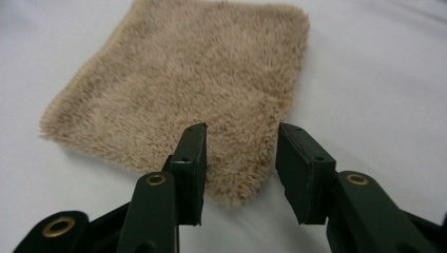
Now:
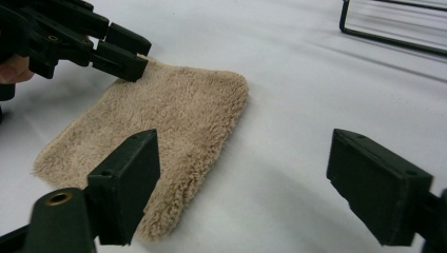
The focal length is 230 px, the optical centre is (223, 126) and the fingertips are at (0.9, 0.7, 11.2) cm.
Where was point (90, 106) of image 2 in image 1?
[101, 49]
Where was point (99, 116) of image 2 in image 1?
[119, 61]
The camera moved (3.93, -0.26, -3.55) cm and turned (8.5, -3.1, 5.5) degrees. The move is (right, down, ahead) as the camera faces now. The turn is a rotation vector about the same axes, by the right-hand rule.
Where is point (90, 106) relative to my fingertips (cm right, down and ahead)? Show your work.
Same point in image 1: (101, 49)
Lens distortion: small
With the camera's turn undone = (101, 49) rotated by (-8.5, 3.1, -5.5) degrees = (115, 97)
Parallax in x = 115 - 90 = 25 px
Pixels from centre = 115 - 223 = -108 px
Depth = (focal length * move right - pixels from centre * move ahead) / parallax = (230 * 3.93 - (-108) * (-3.55)) / 25 = (903.9 - 383.4) / 25 = 520.5 / 25 = 20.8 cm
Right of the camera = (x - centre x) * depth / focal length = (90 - 223) * 20.8 / 230 = -12.0 cm
Down from the camera = (y - centre y) * depth / focal length = (106 - 126) * 20.8 / 230 = -1.8 cm
From the fingertips = (right, down, depth) - fingertips = (-12.0, -1.8, 20.8) - (0.9, 0.7, 11.2) = (-12.9, -2.5, 9.6) cm
If I closed now, would that point be between the fingertips? no
